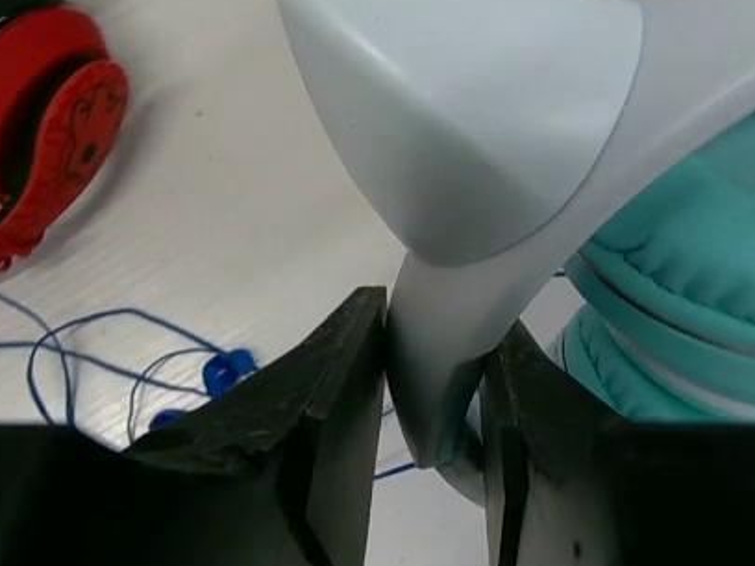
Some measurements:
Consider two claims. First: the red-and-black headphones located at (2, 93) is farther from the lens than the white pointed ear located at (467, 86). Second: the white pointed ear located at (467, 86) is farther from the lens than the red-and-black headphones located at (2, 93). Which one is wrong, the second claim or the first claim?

the second claim

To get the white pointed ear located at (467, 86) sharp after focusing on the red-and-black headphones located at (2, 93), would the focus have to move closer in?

yes

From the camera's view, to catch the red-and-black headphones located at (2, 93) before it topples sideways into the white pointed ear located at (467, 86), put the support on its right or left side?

right

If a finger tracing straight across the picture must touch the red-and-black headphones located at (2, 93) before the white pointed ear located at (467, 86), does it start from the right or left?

left

